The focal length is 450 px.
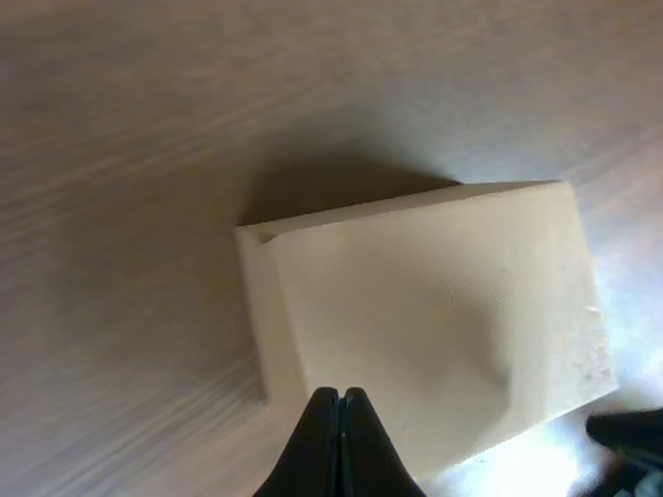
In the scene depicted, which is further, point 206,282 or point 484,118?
point 484,118

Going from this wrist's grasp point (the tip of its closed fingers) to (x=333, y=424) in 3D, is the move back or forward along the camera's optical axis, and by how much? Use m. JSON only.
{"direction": "back", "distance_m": 0.020}

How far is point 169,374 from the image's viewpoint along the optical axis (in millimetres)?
301

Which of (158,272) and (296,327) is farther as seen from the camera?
(158,272)

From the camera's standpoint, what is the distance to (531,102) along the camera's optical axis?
15.26 inches

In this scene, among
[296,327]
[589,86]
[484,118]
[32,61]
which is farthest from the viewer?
[589,86]

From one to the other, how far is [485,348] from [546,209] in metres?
0.096

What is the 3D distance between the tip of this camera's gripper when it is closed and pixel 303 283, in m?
0.126

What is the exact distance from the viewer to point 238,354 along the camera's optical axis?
317 millimetres

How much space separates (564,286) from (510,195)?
7.1 centimetres

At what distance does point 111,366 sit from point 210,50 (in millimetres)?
211

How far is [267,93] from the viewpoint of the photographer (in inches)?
11.95

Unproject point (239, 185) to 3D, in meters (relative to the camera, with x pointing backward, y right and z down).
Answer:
(-0.304, -0.062, -0.042)

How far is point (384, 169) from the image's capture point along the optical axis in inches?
13.48

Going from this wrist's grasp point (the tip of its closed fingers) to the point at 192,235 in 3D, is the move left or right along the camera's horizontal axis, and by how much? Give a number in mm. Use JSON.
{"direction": "left", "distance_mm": 93}

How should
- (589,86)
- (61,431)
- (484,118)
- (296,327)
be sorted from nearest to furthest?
(296,327), (61,431), (484,118), (589,86)

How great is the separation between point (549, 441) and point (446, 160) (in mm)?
310

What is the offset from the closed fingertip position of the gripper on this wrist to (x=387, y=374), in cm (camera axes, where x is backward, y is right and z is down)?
(-13.3, 2.7, 3.0)

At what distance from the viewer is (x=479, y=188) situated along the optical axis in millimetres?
304

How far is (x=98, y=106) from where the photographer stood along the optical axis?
0.269 metres

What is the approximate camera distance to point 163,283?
0.963 feet

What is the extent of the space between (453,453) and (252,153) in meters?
0.220

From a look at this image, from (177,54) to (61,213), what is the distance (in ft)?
0.391

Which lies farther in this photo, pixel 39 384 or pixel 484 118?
pixel 484 118

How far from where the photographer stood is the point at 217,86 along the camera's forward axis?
0.292 m

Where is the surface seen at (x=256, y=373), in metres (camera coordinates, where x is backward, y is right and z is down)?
(-0.323, -0.054, 0.090)

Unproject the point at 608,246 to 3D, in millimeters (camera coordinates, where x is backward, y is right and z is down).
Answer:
(-446, 282, -2)
